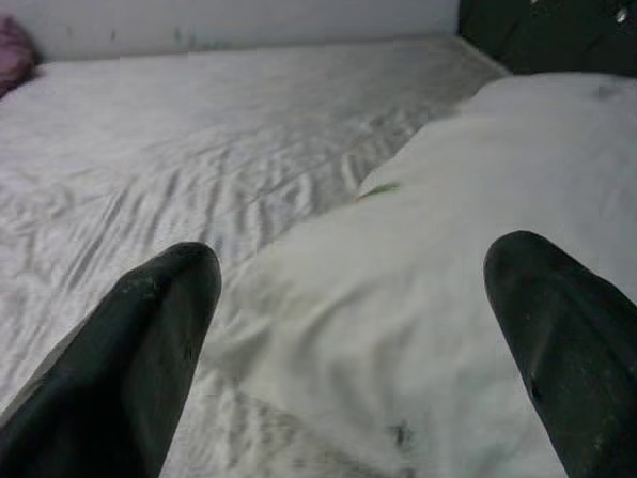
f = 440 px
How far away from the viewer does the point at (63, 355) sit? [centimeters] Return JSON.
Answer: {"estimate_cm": 6.1}
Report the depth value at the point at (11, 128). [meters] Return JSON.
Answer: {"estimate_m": 0.921}
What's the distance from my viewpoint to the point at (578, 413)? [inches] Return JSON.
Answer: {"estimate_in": 2.7}
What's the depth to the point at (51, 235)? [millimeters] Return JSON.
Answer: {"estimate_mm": 596}
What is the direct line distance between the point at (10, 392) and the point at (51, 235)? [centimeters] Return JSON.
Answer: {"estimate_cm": 25.9}
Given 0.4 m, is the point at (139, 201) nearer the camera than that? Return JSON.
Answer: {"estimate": false}
